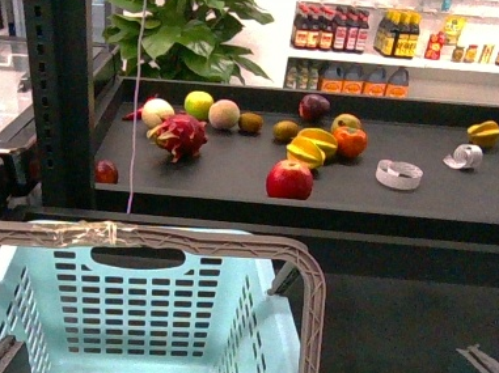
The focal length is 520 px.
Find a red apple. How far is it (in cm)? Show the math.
Pixel: (288, 178)
Endpoints: (267, 177), (312, 181)
Size in pixels = sqrt((312 - 267)^2 + (181 - 177)^2) = 45 px
Real size ≈ 9.1 cm
Distance = focal length * real size / size in pixels = 520 * 9.1 / 45 = 105.2 cm
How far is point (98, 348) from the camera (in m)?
0.677
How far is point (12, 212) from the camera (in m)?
0.869
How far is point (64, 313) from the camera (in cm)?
64.1
